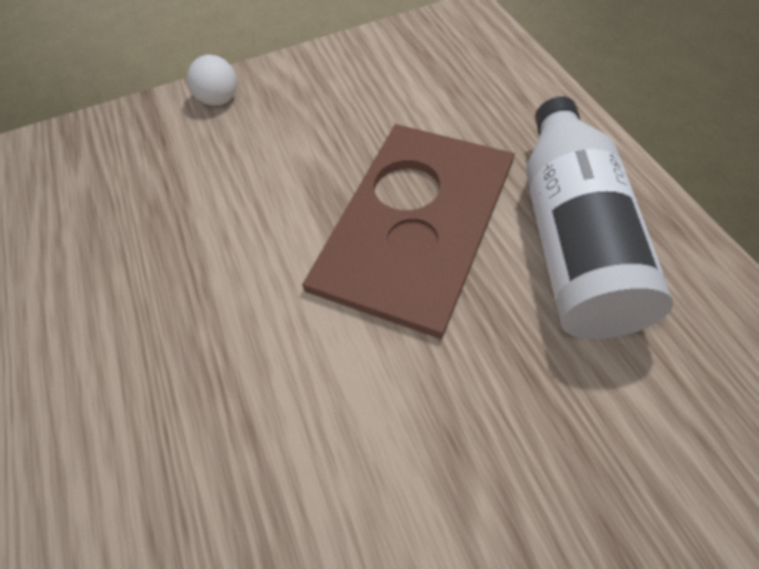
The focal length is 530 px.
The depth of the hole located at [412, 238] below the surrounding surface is 0.004 m.
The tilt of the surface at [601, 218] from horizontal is 10 deg.
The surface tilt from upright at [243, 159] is 90 deg.
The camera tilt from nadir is 32 deg.
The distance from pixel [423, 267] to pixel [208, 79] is 0.242 m.
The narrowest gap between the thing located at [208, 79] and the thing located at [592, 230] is 0.246 m.
